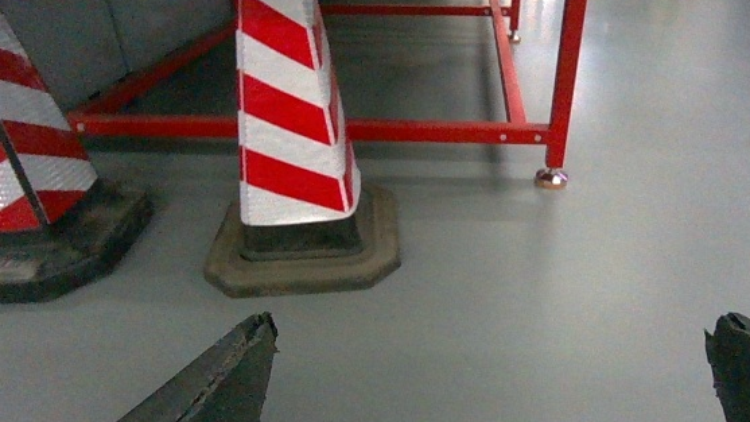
**Question:** Verify: width of the red strip at 267,26 > 0.03 m?
**Answer:** yes

